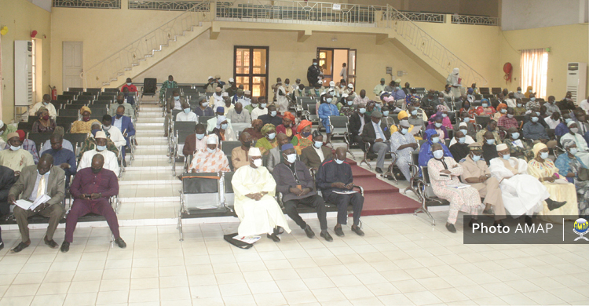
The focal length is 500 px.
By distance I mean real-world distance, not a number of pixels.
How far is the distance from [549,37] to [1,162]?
65.4 ft

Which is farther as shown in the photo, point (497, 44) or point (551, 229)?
point (497, 44)

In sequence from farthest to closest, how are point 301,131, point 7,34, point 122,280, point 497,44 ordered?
point 497,44
point 7,34
point 301,131
point 122,280

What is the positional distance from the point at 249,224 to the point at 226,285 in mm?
1489

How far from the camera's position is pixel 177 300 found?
520cm

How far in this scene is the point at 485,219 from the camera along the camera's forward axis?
827cm

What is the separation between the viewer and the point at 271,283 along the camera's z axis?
5703mm

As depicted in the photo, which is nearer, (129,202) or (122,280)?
(122,280)

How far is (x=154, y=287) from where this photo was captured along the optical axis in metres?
5.50

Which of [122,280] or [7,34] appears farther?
[7,34]

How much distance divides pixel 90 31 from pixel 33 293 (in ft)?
51.5

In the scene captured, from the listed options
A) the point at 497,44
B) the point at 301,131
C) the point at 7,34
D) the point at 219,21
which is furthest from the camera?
the point at 497,44

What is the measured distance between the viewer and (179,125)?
36.3ft

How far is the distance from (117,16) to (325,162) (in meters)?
14.4

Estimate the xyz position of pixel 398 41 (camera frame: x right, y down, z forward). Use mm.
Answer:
(4310, -4635, 20750)

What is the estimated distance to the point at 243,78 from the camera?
69.9 ft

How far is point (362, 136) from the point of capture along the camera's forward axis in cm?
1116

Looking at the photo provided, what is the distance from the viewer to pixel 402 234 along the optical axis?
299 inches

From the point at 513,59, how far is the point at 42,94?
19.3 metres

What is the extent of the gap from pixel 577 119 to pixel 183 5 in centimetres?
1447

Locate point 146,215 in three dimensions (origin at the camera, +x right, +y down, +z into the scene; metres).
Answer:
(-2.35, 0.99, 7.96)

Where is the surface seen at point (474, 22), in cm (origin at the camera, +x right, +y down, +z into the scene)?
(822, -596, 2284)

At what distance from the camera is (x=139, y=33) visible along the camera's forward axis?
63.4 ft
